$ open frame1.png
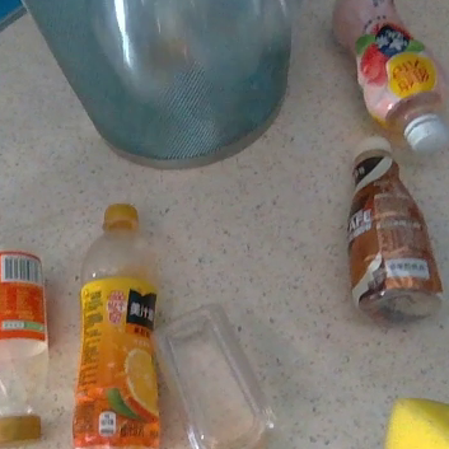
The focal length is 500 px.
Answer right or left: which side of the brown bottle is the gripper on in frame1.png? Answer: left
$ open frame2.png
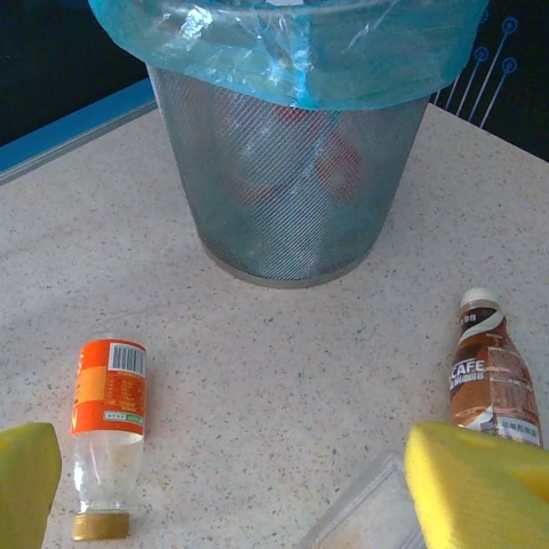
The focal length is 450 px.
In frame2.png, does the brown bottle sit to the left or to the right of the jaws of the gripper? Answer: right
